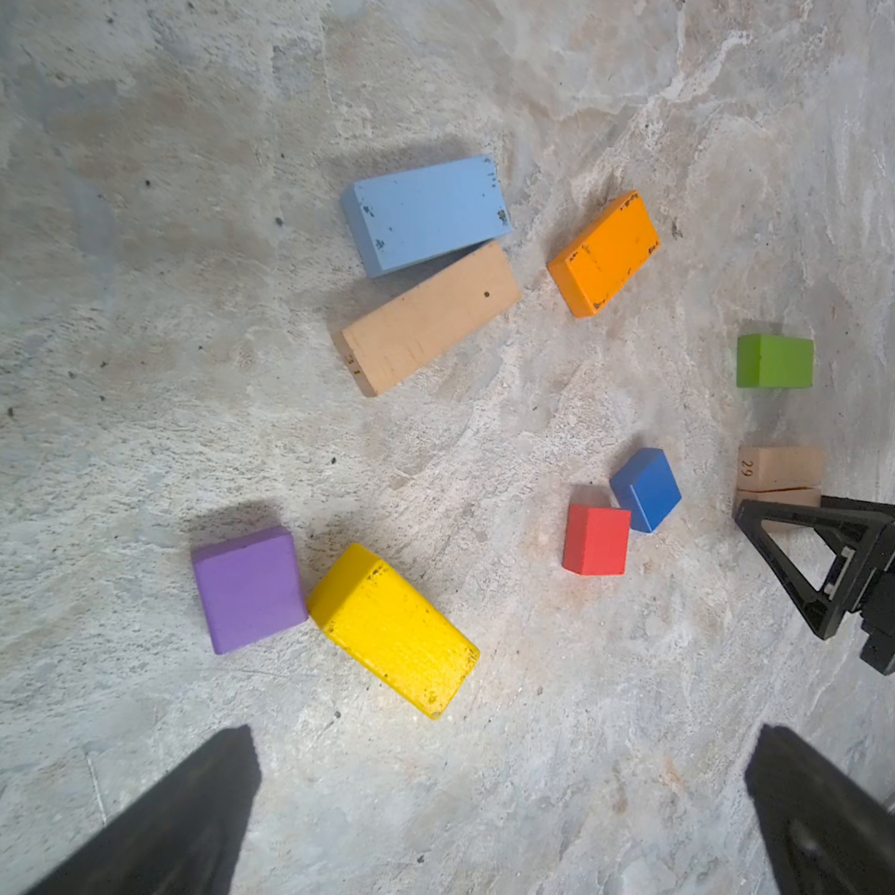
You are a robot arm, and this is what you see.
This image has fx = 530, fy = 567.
To close up the packing gap between the gripper and the purple cube at (250, 588), which direction should the purple cube at (250, 588) be pushed, as seen from the camera, left or right?
right
With image x growing to the right, if the target is the light-blue brick at (426, 213) and the gripper is at the blue cube at (644, 489), is the error (target x minus gripper x) negative or positive?
negative
If you read the photo like a line of English text, does the red cube at (595, 540) come after or before the middle?
after
Which side edge, right or left, could the purple cube at (250, 588) reach only after the longer sideways trip?
right
Sweeping your eyes across this photo in one direction, from which side, right or left, should you start so that the light-blue brick at (426, 213) is seen before the orange brick at (603, 255)?
left
Splitting the photo down the middle, which half would be wrong to throw away if the blue cube at (644, 489) is needed, right or left?
right
